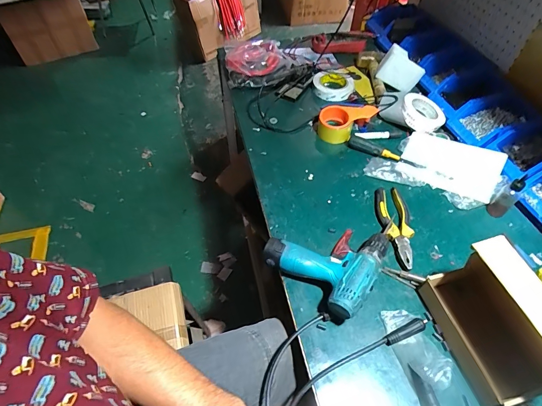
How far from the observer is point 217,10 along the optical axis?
86.75 inches

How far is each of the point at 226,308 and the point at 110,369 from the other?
1008 millimetres

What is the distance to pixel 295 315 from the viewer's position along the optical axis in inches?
22.76

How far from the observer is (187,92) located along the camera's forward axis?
2169mm

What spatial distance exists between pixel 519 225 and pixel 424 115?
0.36m

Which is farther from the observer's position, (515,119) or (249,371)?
(515,119)

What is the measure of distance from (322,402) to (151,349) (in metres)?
0.28

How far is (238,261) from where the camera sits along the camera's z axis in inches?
55.95

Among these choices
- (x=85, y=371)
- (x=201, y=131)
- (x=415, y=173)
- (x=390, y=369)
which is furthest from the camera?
(x=201, y=131)

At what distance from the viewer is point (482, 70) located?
939 millimetres

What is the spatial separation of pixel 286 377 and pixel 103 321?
1.075 feet

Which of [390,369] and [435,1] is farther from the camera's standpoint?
[435,1]

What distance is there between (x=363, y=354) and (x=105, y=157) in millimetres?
1678

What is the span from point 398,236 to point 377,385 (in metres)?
0.28

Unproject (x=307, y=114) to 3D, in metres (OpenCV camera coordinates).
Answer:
(0.103, -0.249, 0.922)

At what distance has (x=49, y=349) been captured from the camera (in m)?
0.27

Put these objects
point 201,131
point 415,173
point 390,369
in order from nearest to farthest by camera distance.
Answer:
1. point 390,369
2. point 415,173
3. point 201,131

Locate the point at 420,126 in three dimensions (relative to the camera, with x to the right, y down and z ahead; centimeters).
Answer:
(39.0, -20.1, 85.7)

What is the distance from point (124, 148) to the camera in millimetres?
1813

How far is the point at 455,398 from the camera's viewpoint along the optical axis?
0.50m

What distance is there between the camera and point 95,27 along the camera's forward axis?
90.59 inches

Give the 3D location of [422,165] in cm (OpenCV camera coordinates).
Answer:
(36.0, -8.8, 78.0)

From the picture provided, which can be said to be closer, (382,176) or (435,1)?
(382,176)
